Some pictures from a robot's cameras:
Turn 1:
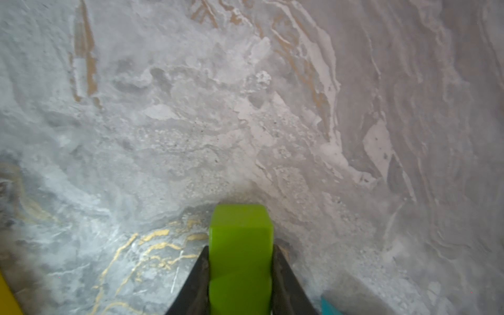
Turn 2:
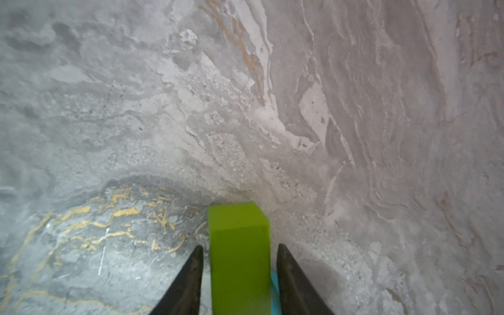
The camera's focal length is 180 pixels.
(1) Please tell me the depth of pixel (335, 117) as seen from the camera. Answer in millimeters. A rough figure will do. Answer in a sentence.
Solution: The depth of pixel (335, 117) is 119 millimeters.
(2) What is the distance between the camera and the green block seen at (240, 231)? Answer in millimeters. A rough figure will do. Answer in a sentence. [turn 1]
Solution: Along the camera's viewing axis, the green block seen at (240, 231) is 77 millimeters out.
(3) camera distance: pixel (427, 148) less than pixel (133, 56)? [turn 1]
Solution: no
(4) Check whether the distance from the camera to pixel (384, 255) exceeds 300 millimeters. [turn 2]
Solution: no
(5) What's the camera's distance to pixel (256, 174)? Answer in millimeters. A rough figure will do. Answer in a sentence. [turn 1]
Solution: The distance between the camera and pixel (256, 174) comes out to 110 millimeters.
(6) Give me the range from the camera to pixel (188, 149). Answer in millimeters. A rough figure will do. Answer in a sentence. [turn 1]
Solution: Along the camera's viewing axis, pixel (188, 149) is 105 millimeters out.
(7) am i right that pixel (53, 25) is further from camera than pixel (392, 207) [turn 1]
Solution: no
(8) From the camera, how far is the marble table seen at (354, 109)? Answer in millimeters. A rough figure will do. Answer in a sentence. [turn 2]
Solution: From the lens, the marble table seen at (354, 109) is about 122 millimeters away.
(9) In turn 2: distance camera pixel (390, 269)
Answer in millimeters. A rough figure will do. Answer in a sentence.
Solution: Pixel (390, 269) appears at a camera distance of 138 millimeters.
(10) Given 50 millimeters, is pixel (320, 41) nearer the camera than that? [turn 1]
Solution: no
